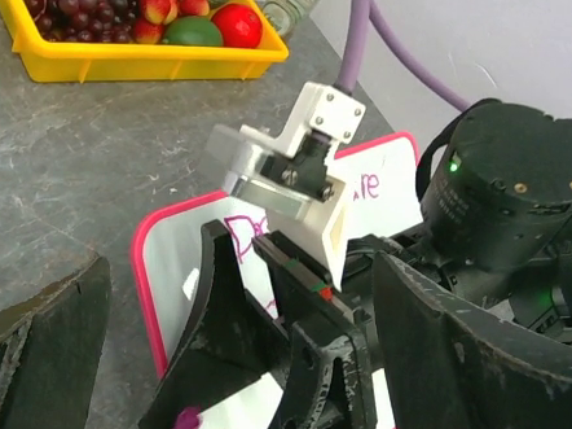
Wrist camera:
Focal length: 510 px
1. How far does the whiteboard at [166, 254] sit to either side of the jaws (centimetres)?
Estimate: 4.5 cm left.
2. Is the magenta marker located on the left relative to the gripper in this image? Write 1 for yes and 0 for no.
1
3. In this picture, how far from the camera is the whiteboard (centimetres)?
That's 30.1 cm.
